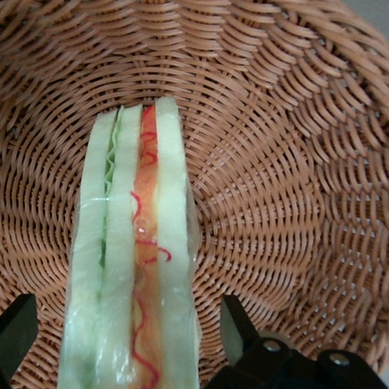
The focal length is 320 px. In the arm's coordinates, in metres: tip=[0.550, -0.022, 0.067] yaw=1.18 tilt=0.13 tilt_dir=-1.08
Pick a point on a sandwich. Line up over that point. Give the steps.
Sandwich: pixel (132, 276)
Where the gripper would land: (141, 256)
Gap right in the image ≈ 0.006 m (as if seen from straight overhead; perspective puts the point's pixel left of the landing spot)
Gap up in the image ≈ 0.033 m (as if seen from straight overhead; perspective puts the point's pixel below the landing spot)
Image right, in the arm's axes = (cos(yaw), sin(yaw)) = (cos(1.18), sin(1.18)) = (0.381, 0.925)
Image up, in the arm's axes = (-sin(yaw), cos(yaw)) = (-0.925, 0.381)
Move = gap right × image right + gap up × image up = 0.006 × (0.381, 0.925) + 0.033 × (-0.925, 0.381) = (-0.028, 0.018) m
Goal = tip + move = (0.550, -0.022) + (-0.028, 0.018) = (0.522, -0.004) m
Distance to move = √((-0.028)² + 0.018²) = 0.033 m
Lined up to begin with (within 0.02 m)? 0.033 ≥ 0.02, so no
